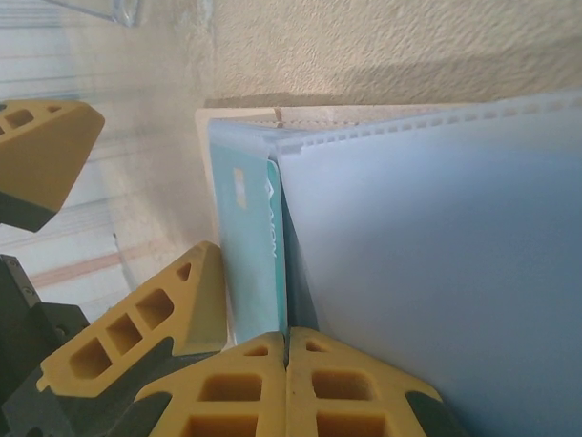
From the viewpoint of this photo, the spot at (x=264, y=7) is nine centimetres away.
From where the picture was taken, the spot at (x=176, y=54) is about fifteen centimetres away.
From where the picture was taken, the spot at (x=2, y=218) is about eighteen centimetres away.
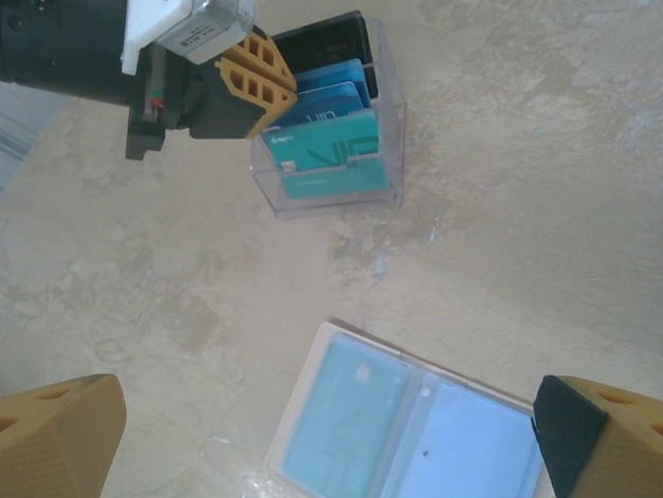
From the viewpoint of this photo, the spot at (x=455, y=367) is twenty-five centimetres away.
From where the picture was taken, the spot at (x=481, y=218) is about twenty-eight centimetres away.
From where the picture was taken, the spot at (x=167, y=34) is about eighteen centimetres away.
